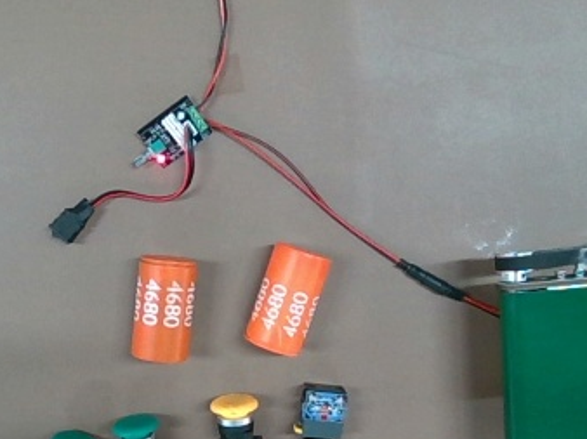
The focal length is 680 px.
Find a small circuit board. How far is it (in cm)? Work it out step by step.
Pixel: (179, 127)
Edge pixels: (134, 162), (198, 115)
Size in the image = sqrt((198 - 134)^2 + (162 - 115)^2) = 79 px
Actual size ≈ 6.3 cm
Distance from the camera = focal length * actual size / size in the image = 680 * 6.3 / 79 = 54.2 cm
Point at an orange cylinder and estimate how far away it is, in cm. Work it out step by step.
Pixel: (167, 278)
Edge pixels: (159, 362), (168, 256)
Size in the image = sqrt((168 - 159)^2 + (362 - 256)^2) = 106 px
Actual size ≈ 8.2 cm
Distance from the camera = focal length * actual size / size in the image = 680 * 8.2 / 106 = 52.6 cm
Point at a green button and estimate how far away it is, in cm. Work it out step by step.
Pixel: (132, 429)
Edge pixels: (113, 427), (157, 427)
Size in the image = 157 - 113 = 44 px
Actual size ≈ 3.5 cm
Distance from the camera = focal length * actual size / size in the image = 680 * 3.5 / 44 = 54.1 cm
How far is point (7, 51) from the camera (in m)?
0.526
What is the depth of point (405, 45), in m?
0.525
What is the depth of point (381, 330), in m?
0.558
